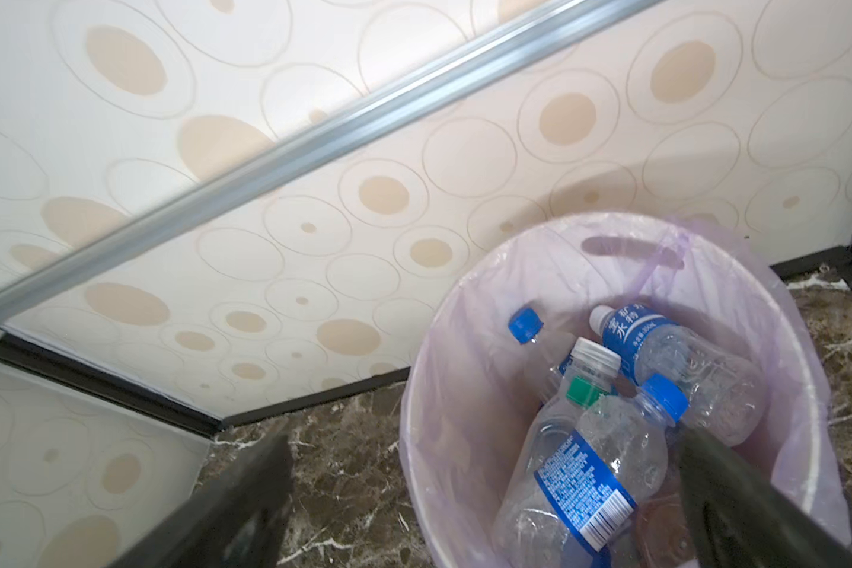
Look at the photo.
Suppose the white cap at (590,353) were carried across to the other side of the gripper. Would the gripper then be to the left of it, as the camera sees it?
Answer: No
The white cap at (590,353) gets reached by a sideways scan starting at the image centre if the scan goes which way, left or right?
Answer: Right
